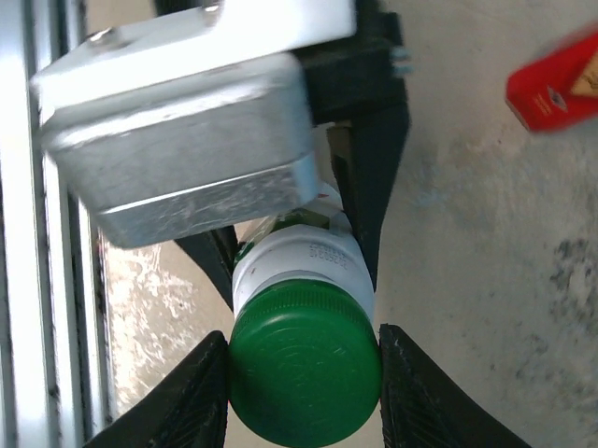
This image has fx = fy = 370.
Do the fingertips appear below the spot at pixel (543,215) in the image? yes
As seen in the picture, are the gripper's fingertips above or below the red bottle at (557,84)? below
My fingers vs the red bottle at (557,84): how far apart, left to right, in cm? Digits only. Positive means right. 18.2
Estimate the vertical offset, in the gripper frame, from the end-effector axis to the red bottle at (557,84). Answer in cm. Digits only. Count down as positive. -4.0
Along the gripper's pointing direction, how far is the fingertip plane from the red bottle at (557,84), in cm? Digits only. 21.0
